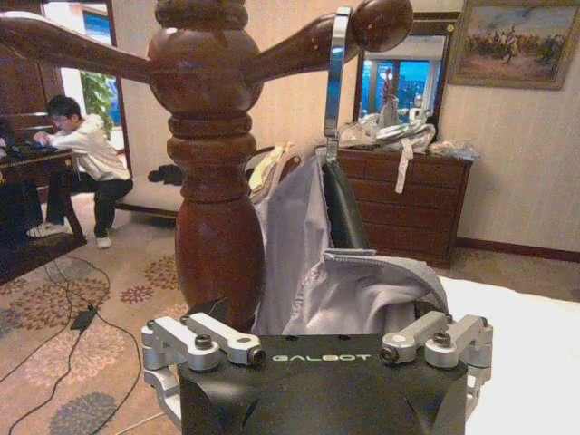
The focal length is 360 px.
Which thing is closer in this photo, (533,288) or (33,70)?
(533,288)

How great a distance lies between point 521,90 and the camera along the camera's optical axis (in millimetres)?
2823

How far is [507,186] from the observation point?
10.122ft

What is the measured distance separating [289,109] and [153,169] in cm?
170.9

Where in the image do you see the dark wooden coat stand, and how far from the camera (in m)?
(208, 182), 0.288 m

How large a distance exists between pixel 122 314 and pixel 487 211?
3054 mm

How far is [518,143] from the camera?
2.956m

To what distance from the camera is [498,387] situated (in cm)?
94.3

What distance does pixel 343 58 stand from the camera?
0.208 m

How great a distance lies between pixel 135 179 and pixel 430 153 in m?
2.741

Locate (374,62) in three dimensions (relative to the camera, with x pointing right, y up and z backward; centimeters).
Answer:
(70.0, 133.1, -298.1)

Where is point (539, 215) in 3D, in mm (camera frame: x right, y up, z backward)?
(2172, 55, -3094)

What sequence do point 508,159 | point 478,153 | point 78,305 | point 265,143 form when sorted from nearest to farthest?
point 78,305
point 478,153
point 508,159
point 265,143

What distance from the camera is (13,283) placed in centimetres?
245.1

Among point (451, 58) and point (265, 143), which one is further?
point (265, 143)

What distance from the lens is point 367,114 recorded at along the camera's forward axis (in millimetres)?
3133

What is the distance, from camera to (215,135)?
27.4cm

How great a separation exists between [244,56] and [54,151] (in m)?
3.019
